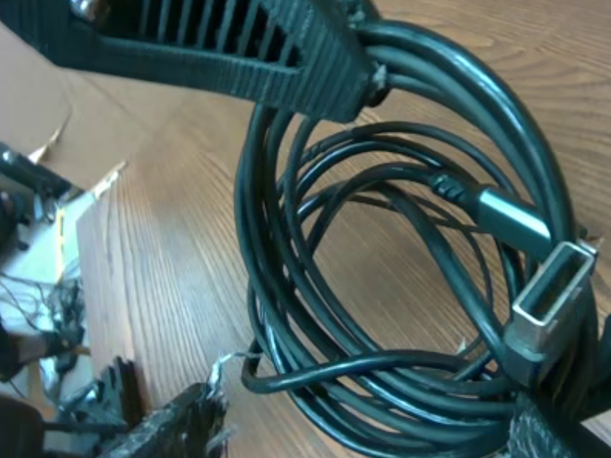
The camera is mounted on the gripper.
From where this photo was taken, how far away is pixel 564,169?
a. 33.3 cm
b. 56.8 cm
a

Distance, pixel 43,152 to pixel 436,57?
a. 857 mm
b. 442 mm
a

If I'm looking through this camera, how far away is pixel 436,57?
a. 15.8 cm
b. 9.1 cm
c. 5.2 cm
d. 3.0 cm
b

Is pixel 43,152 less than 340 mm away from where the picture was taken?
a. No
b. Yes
a

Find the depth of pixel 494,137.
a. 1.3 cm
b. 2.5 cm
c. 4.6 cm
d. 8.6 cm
d

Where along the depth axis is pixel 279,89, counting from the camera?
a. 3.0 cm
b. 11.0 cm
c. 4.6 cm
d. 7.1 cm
b

